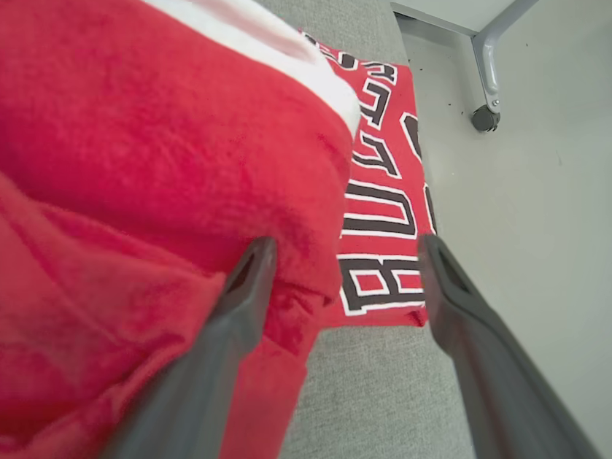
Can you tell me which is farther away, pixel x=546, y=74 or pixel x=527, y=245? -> Looking at pixel x=546, y=74 and pixel x=527, y=245, the one further back is pixel x=546, y=74.
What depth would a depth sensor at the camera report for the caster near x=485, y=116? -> The caster near x=485, y=116 is at a depth of 80.3 centimeters.
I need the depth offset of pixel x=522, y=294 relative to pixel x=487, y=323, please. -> Relative to pixel x=487, y=323, pixel x=522, y=294 is further back by 70.1 centimeters.
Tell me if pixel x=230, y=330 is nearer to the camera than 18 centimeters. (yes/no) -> yes
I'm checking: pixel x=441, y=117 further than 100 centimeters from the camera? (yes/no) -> no
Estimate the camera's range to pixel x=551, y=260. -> Pixel x=551, y=260 is at a depth of 84.3 centimeters.
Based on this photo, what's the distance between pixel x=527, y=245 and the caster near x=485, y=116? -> A string stretched from pixel x=527, y=245 to the caster near x=485, y=116 would measure 32.1 centimeters.
